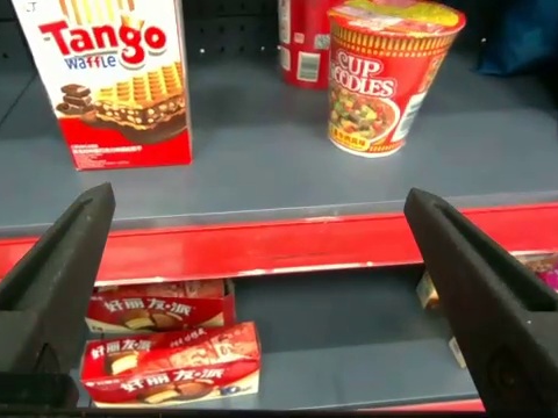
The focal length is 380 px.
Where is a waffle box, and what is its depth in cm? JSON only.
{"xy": [121, 81], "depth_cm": 27.0}
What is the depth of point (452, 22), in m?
0.260
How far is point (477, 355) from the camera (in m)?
0.087
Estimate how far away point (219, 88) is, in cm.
42.8
